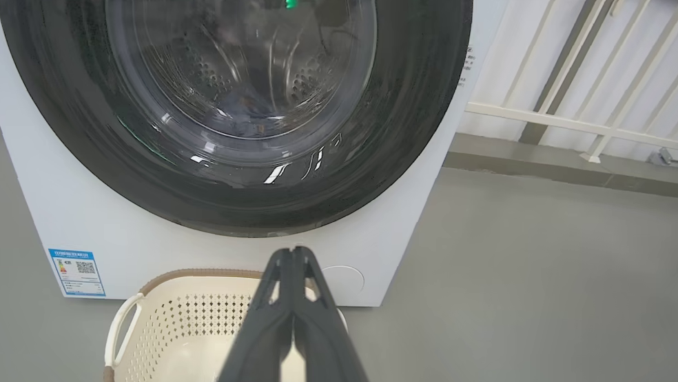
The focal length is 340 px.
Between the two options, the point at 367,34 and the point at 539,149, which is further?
the point at 539,149

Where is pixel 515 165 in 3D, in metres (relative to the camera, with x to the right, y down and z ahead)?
(0.723, -0.104, 1.450)

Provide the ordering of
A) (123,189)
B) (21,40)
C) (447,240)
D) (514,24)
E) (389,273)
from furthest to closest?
(514,24) → (447,240) → (389,273) → (123,189) → (21,40)

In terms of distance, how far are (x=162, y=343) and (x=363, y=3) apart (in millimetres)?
537

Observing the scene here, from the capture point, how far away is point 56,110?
32.1cm

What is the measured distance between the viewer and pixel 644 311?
2.731ft

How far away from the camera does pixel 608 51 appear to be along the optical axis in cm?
136.5

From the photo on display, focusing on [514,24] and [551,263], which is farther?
[514,24]

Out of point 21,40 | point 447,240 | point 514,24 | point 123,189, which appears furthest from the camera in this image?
point 514,24

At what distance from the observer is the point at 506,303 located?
0.758 meters

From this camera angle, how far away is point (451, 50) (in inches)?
13.99

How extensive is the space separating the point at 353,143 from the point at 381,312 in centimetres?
38.8

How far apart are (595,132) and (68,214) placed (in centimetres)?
187.5

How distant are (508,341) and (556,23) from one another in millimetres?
1201

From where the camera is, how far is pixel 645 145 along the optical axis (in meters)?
1.649

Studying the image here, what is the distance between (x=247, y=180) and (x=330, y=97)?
149 mm

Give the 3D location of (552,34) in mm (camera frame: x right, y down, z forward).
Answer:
(797, -586, 1313)

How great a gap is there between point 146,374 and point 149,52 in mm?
427

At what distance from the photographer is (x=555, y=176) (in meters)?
1.495

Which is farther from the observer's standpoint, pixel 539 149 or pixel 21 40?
pixel 539 149

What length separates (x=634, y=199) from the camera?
58.09 inches

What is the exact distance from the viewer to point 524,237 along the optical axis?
1.026m

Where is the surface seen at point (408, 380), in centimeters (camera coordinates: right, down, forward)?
(11.2, 30.9, 54.4)
